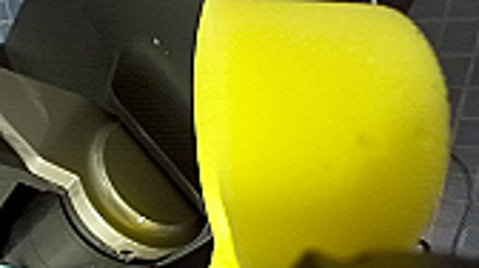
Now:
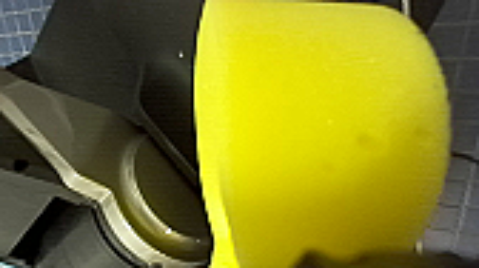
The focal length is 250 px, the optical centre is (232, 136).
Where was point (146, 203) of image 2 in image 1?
[115, 190]
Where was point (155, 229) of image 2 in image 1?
[126, 217]
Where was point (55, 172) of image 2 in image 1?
[18, 157]
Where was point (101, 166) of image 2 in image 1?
[68, 152]
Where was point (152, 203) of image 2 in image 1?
[122, 191]
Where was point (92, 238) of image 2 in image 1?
[60, 226]
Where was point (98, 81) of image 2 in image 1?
[74, 70]
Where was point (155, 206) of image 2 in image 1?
[126, 194]
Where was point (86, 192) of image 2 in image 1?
[52, 178]
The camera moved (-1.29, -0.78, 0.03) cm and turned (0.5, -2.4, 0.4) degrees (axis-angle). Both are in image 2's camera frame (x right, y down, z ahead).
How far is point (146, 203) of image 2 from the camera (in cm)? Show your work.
Match in image 1: (115, 190)
Lens distortion: small
Corrected for the turn = (115, 190) rotated by (-0.5, 2.4, -0.4) degrees = (128, 192)
Disparity in x = 128 - 146 = -18 px
Pixels from centre = 128 - 232 = -104 px
Depth = (focal length * move right - pixels from centre * move ahead) / disparity = (250 * (-1.29) - (-104) * 0.03) / (-18) = (-322.5 - (-3.12)) / (-18) = -319.38 / (-18) = 17.7 cm
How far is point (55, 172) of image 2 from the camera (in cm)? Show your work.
Match in image 1: (18, 157)
Lens distortion: small
Corrected for the turn = (18, 157) rotated by (-0.5, 2.4, -0.4) degrees = (36, 160)
Disparity in x = 36 - 55 = -19 px
Pixels from centre = 36 - 232 = -196 px
Depth = (focal length * move right - pixels from centre * move ahead) / disparity = (250 * (-1.29) - (-196) * 0.03) / (-19) = (-322.5 - (-5.88)) / (-19) = -316.62 / (-19) = 16.7 cm
